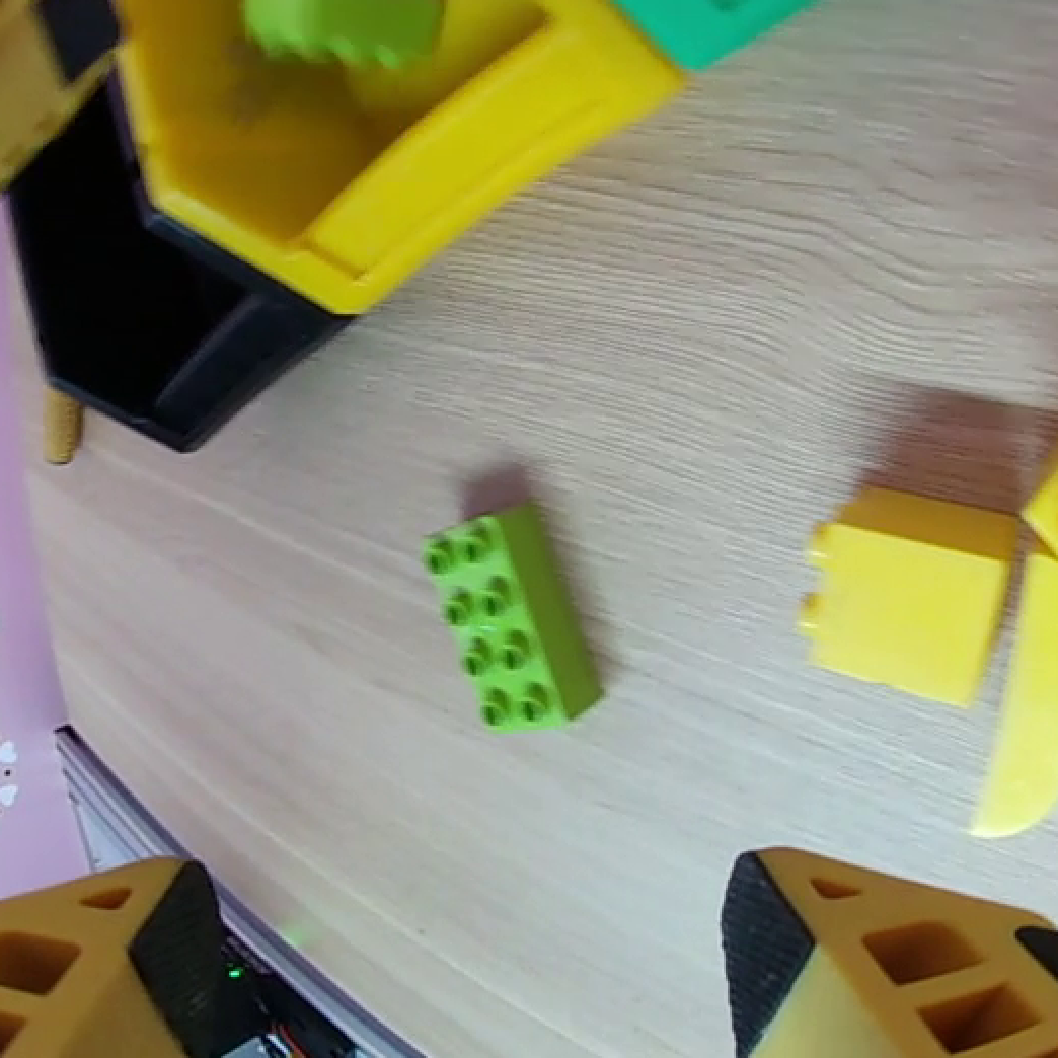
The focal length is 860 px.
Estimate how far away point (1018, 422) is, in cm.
15.1
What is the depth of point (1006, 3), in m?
0.13
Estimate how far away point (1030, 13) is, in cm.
12.3
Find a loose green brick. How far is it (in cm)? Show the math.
Pixel: (509, 619)
Edge pixels: (476, 518), (552, 728)
Apparent span = √((552 − 476)² + (728 − 518)²) = 223 px
Physical span ≈ 6.3 cm
Distance = focal length × physical span ÷ apparent span = 860 × 6.3 ÷ 223 = 24.3 cm
